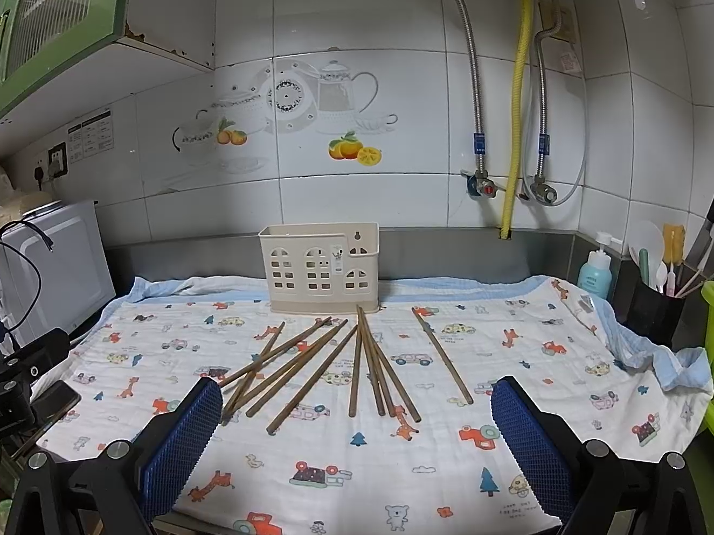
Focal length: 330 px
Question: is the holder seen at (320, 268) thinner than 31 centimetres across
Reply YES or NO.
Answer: YES

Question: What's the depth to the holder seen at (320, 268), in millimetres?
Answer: About 535 millimetres.

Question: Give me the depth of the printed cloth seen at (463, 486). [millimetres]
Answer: Approximately 255 millimetres.

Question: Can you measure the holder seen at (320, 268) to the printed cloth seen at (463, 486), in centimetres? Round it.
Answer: Looks like 39 centimetres.

